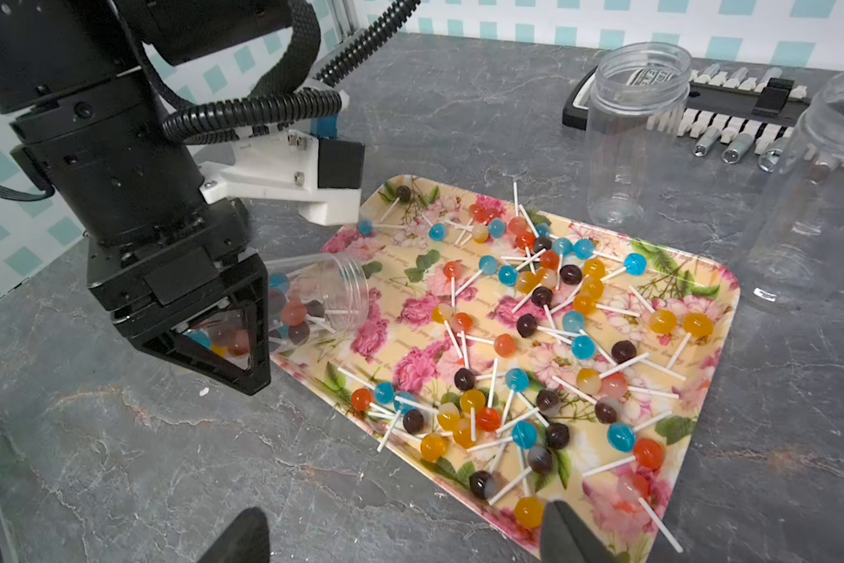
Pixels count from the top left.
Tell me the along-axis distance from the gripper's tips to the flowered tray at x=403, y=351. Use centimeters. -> about 19.9 cm
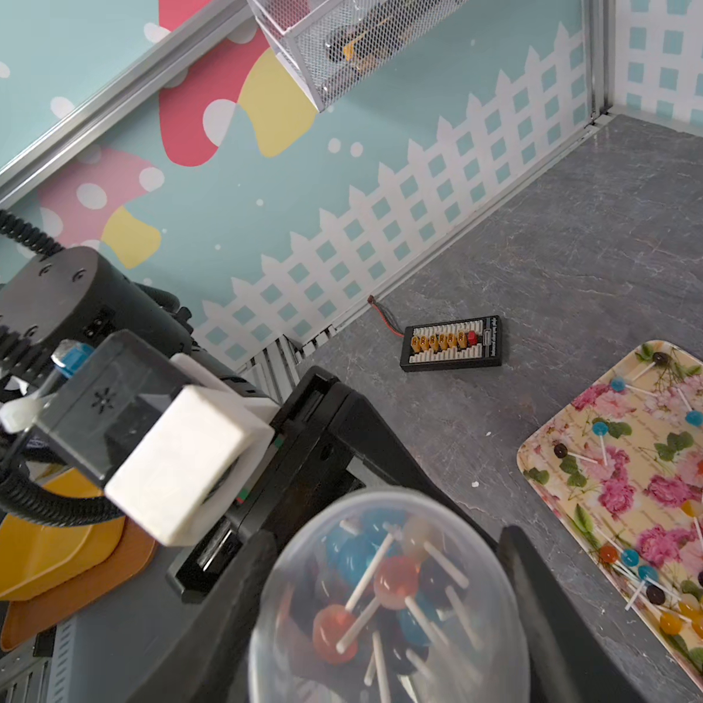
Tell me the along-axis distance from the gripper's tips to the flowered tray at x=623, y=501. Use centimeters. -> about 22.1 cm
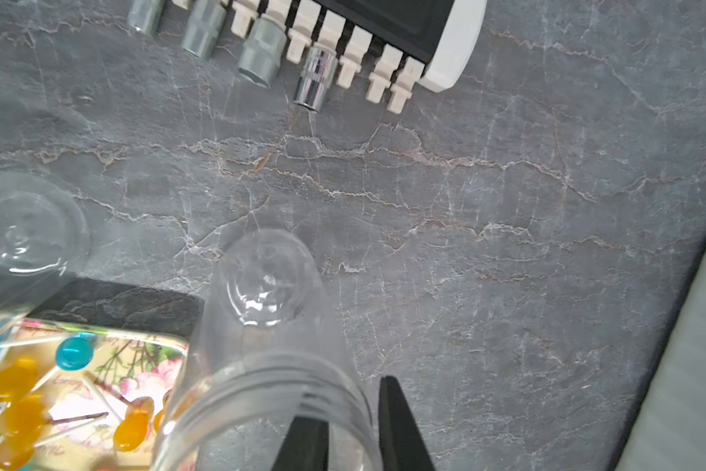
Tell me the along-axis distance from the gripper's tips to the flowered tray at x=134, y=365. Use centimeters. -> about 5.7 cm
